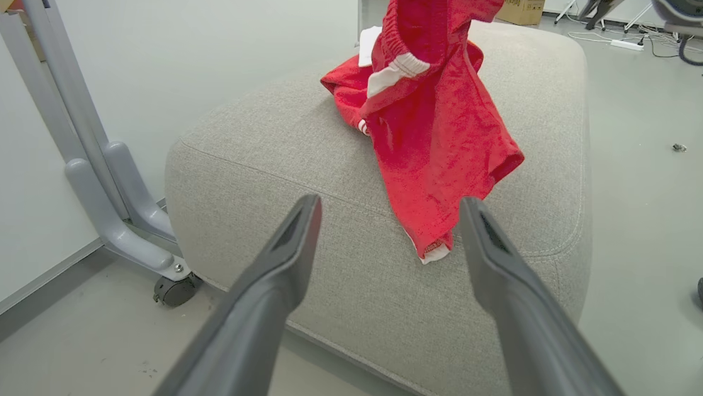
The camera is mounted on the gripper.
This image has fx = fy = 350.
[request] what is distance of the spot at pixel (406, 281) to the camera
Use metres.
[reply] About 0.339 metres.
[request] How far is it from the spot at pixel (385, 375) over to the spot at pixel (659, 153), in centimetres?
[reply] About 133.7 centimetres.
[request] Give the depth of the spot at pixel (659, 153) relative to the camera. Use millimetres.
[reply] About 1141 millimetres.
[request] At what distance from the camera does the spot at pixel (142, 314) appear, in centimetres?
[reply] About 63.1 centimetres.
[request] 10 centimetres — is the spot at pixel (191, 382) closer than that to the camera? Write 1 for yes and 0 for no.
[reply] 1
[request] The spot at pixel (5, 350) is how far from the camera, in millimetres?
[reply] About 573 millimetres.
